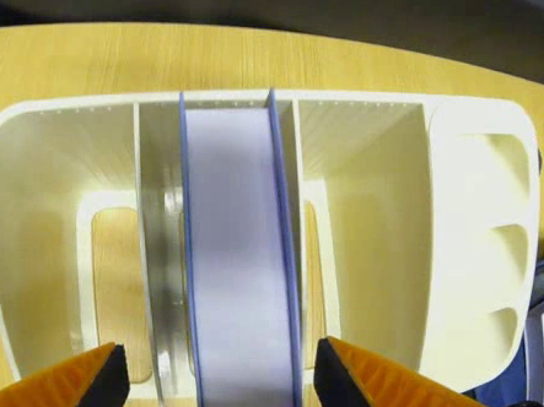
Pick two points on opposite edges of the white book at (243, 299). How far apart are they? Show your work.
Physical size ≈ 3.2 cm
Edges: (189, 303), (293, 296)
Apparent size = sqrt((293 - 189)^2 + (303 - 296)^2) = 104 px
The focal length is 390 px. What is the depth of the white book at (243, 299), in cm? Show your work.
Distance = focal length * physical size / apparent size = 390 * 3.2 / 104 = 12.0 cm
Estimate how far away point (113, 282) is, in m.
0.31
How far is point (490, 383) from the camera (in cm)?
29.6
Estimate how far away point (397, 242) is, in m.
0.23
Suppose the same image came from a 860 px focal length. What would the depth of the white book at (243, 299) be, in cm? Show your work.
Distance = focal length * physical size / apparent size = 860 * 3.2 / 104 = 26.5 cm
